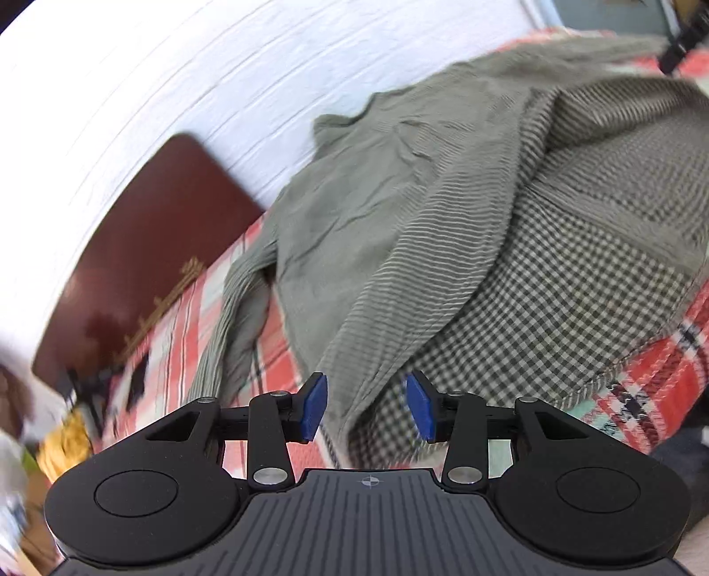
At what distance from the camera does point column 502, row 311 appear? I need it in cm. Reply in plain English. From where the picture was taken, point column 502, row 311 is about 18.8 cm away.
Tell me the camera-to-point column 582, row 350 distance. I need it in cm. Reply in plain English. From the viewpoint of this photo, point column 582, row 350 is 14.5 cm away.
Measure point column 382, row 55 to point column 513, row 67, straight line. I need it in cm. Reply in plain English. A straight line from point column 382, row 55 to point column 513, row 67 would be 31.2 cm long.
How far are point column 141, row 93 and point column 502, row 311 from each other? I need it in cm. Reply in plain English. Point column 141, row 93 and point column 502, row 311 are 71.9 cm apart.
